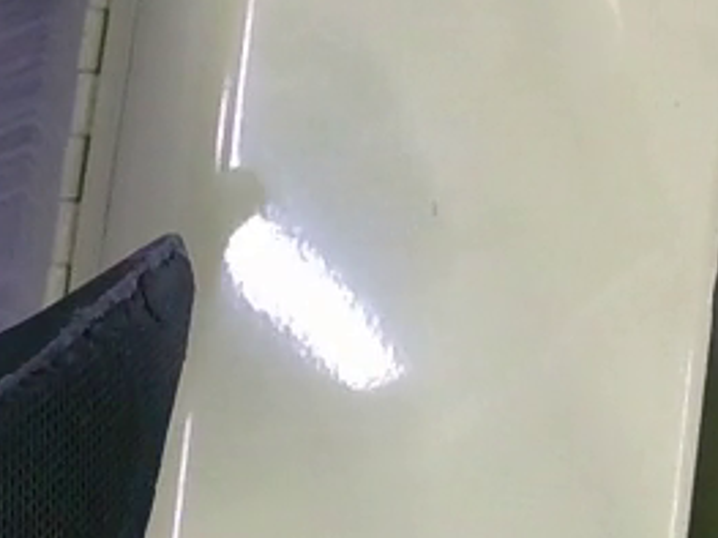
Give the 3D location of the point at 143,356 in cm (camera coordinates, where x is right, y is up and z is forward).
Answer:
(-2.5, -1.0, 13.1)

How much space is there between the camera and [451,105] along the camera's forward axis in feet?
0.70

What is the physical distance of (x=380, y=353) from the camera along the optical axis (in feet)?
0.71

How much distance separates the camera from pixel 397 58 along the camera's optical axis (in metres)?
0.21

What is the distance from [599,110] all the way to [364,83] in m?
0.06

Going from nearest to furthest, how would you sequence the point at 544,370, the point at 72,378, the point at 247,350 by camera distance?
the point at 72,378
the point at 247,350
the point at 544,370

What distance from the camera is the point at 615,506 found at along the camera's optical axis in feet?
0.81

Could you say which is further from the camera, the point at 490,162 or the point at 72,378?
the point at 490,162

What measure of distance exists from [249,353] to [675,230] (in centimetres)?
10.5

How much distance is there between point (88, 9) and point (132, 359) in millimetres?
108

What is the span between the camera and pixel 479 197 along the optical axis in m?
0.22

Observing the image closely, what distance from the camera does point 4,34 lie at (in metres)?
0.37

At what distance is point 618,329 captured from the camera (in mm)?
241

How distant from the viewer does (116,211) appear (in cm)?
20.3

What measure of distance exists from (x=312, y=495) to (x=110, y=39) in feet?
0.31

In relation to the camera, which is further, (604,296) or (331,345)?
(604,296)

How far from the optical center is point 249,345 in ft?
0.67

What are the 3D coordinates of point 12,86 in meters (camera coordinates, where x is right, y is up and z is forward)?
(-0.116, 0.062, 0.370)

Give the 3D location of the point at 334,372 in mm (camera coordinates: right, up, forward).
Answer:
(-4, -19, 212)

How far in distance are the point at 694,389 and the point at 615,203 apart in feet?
0.17

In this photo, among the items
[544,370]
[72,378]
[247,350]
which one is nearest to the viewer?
[72,378]

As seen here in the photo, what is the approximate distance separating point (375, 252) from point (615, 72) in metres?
0.07
